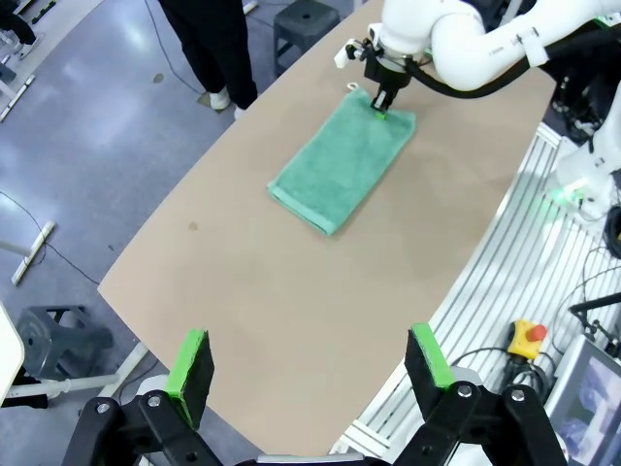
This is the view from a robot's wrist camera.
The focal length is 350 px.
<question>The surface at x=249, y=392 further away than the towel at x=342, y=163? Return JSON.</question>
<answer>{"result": false}</answer>
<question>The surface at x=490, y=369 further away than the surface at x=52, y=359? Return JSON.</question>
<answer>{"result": false}</answer>
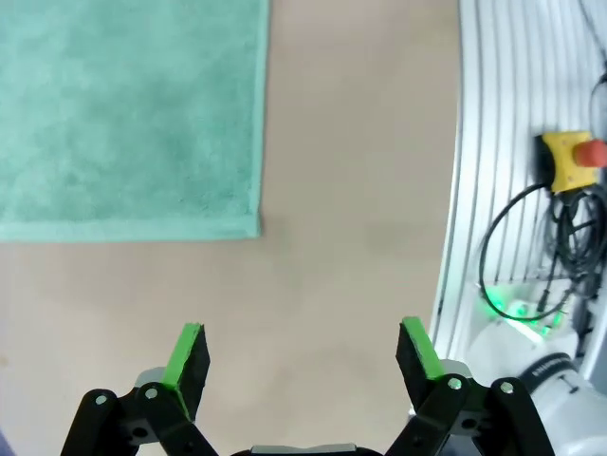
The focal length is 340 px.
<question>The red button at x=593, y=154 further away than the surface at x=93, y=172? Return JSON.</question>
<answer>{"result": true}</answer>
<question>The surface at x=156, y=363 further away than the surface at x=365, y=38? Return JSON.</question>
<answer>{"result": true}</answer>
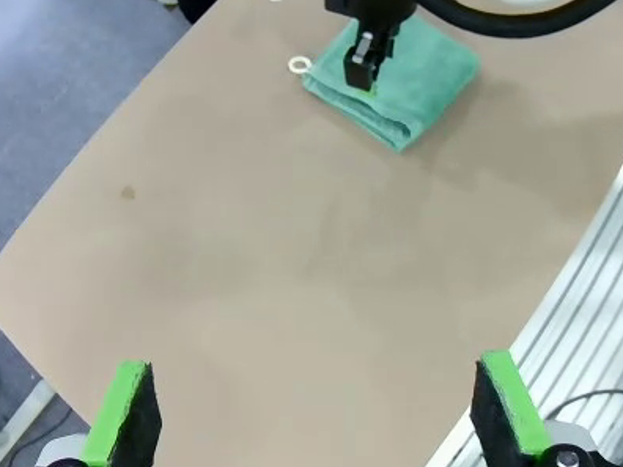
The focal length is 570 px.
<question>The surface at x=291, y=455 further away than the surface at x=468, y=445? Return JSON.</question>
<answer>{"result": false}</answer>
